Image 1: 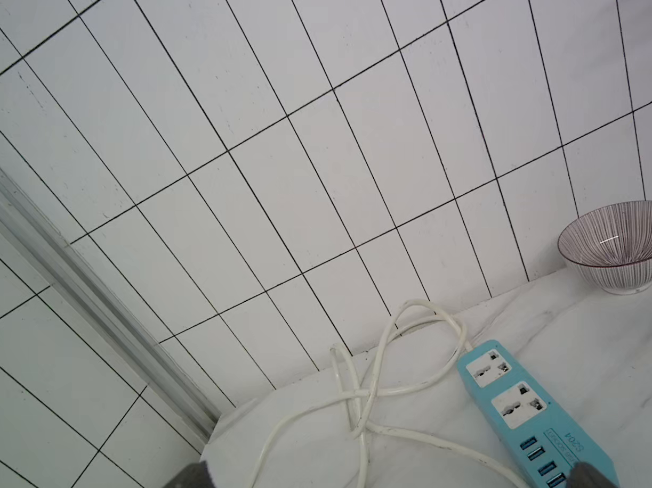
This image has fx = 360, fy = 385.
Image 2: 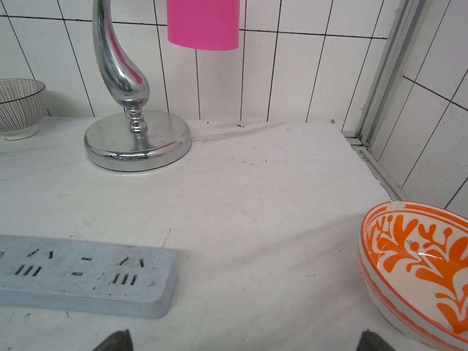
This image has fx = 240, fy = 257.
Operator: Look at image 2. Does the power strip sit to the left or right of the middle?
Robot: left
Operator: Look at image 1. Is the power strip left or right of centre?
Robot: right
